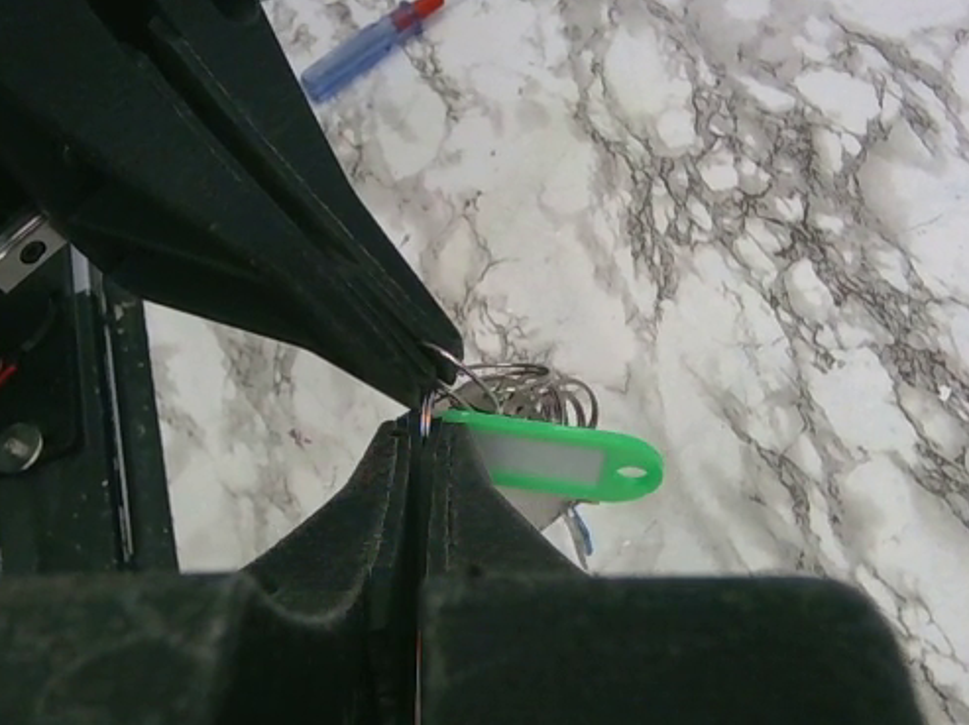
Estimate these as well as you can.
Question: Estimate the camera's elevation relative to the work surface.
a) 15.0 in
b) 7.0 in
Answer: a)

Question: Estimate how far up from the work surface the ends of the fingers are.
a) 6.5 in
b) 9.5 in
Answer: b)

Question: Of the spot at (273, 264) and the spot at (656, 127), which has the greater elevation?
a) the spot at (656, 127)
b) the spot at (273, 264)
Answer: b)

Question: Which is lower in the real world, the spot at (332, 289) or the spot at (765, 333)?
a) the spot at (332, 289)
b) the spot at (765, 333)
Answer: b)

